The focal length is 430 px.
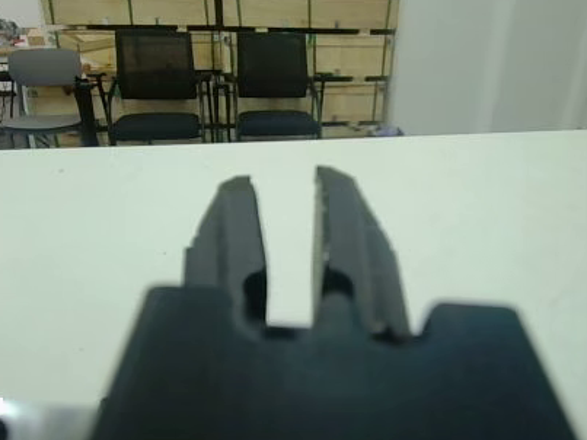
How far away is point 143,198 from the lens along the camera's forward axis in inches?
17.30

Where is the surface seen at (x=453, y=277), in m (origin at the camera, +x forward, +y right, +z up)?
(0.301, 0.113, -0.041)

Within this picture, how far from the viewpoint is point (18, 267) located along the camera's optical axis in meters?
0.32

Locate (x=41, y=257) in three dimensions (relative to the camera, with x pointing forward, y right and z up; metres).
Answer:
(0.333, -0.191, -0.028)

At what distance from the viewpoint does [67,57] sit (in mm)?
2176

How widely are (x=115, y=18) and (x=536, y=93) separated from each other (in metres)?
2.61

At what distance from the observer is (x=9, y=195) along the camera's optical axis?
1.468 feet

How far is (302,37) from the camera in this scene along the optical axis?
96.18 inches

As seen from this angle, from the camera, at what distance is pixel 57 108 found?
2339mm

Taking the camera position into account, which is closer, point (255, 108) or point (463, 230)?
point (463, 230)

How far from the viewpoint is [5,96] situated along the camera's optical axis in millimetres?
3064

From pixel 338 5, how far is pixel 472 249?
267.7 centimetres

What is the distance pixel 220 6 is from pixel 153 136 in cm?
105.5

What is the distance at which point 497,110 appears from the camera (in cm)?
248.4

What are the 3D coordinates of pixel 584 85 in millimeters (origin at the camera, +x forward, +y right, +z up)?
(2292, 1598, 740)

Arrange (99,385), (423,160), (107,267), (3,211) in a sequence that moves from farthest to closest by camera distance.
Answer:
(423,160), (3,211), (107,267), (99,385)

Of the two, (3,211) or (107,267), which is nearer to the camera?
(107,267)

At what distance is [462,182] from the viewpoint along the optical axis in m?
0.48

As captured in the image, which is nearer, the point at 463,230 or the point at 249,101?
the point at 463,230

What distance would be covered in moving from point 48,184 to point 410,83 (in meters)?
2.47

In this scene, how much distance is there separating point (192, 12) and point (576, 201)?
2853 millimetres

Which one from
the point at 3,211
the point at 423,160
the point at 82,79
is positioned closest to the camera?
the point at 3,211

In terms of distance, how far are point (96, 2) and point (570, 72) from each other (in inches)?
111.96
